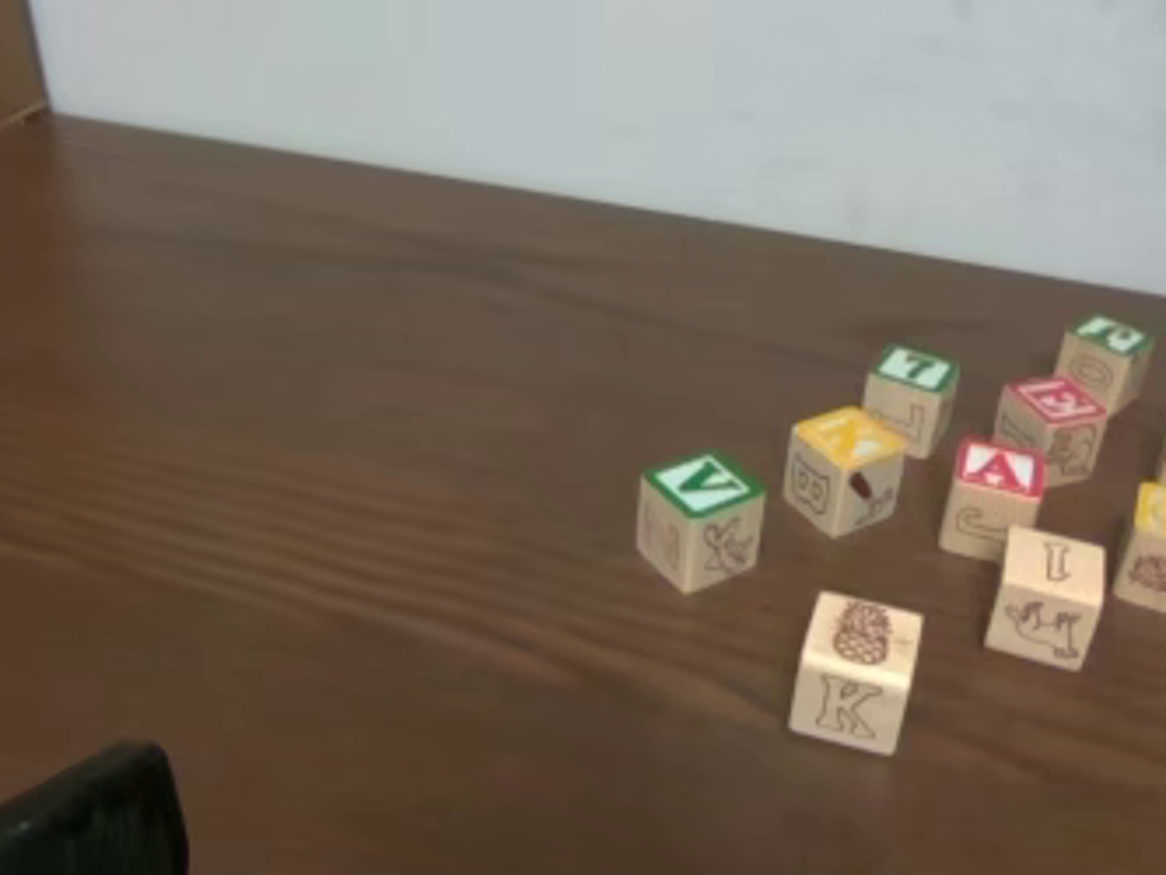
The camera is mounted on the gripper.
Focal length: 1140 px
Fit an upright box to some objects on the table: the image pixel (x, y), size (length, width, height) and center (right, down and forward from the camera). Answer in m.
- wooden alphabet block: [856, 663]; [0.030, 0.028, 0.031]; [0.076, 0.068, 0.315] m

